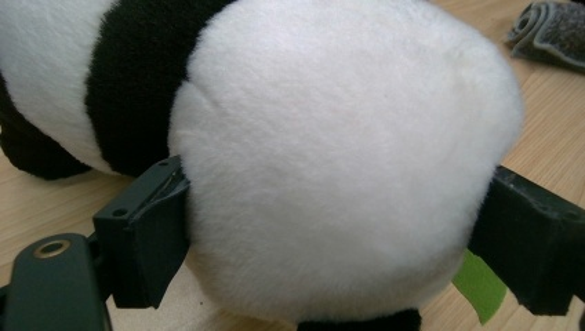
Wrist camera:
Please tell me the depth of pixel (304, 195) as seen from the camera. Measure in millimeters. 71
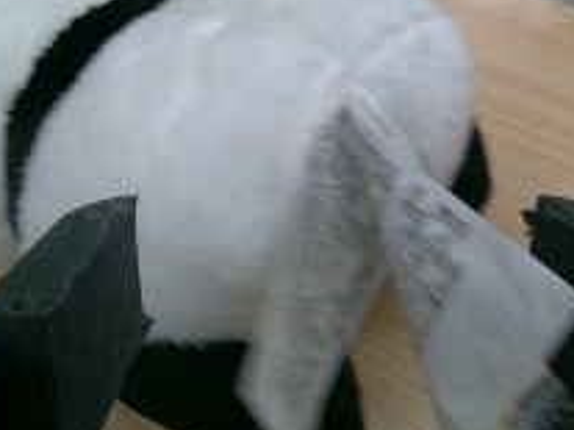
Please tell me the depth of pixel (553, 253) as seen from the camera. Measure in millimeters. 92
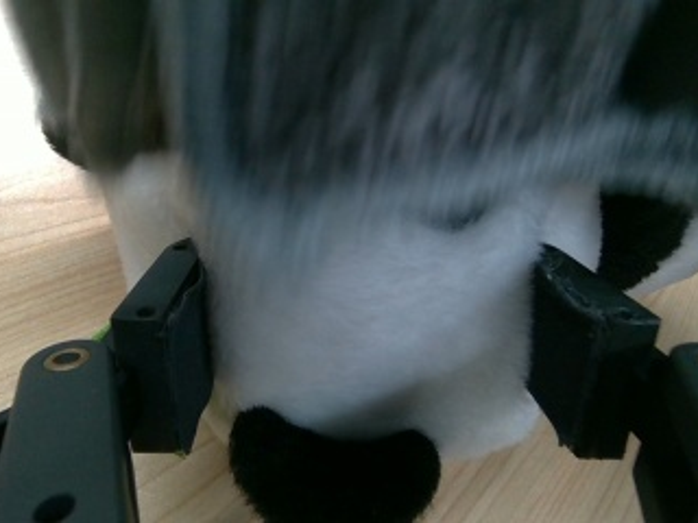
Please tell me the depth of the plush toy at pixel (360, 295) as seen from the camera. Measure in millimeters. 88
